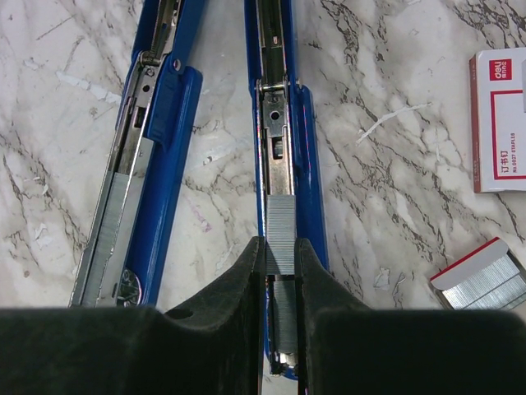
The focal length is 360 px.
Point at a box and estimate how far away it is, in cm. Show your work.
Pixel: (516, 74)
Edges: (517, 48), (522, 190)
Apparent size = sqrt((522 - 517)^2 + (190 - 48)^2) = 142 px
True size ≈ 6.7 cm
Distance from the camera = focal length * true size / apparent size = 360 * 6.7 / 142 = 17.0 cm
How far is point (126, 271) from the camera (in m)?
0.20
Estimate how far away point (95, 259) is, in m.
0.18
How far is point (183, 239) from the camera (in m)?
0.20
